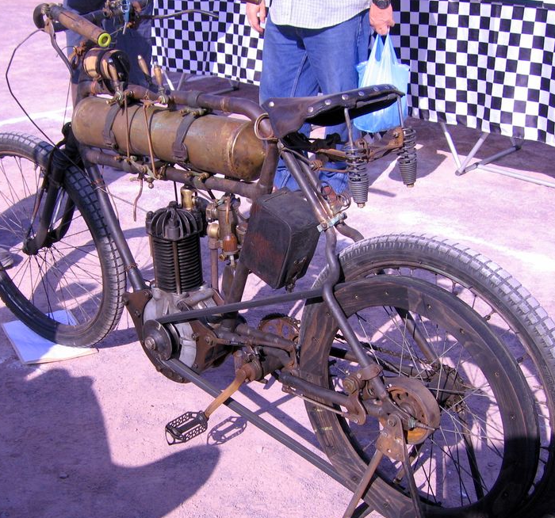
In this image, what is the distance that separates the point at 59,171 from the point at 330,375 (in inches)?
56.5

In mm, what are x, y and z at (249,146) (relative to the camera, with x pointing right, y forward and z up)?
(-93, 2477, 371)

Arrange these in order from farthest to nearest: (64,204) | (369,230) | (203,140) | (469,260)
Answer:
(369,230)
(64,204)
(203,140)
(469,260)

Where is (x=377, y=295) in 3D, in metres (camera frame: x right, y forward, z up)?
(0.29, 2.20, -0.11)

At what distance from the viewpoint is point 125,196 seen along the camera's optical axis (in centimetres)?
513

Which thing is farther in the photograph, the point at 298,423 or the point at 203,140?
the point at 298,423

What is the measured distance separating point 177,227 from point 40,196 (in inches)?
35.8

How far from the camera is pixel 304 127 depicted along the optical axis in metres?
4.47

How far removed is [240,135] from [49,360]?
1554mm

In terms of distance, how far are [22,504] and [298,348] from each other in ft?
3.65

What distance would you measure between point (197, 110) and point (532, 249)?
2.40 metres

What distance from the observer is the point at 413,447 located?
7.80ft

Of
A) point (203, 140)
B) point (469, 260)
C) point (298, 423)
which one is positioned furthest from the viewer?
point (298, 423)

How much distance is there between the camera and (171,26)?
665 centimetres

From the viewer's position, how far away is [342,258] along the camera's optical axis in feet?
7.78

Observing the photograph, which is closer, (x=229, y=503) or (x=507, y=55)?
(x=229, y=503)

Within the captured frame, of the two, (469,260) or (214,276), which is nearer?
(469,260)

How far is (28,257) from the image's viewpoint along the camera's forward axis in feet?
12.6

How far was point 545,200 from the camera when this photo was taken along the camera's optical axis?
4844mm

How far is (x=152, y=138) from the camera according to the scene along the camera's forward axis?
2684 mm

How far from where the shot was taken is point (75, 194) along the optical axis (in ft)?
10.1

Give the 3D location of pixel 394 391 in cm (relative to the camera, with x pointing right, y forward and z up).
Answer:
(35, 222, -39)

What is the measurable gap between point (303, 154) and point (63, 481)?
1461 mm
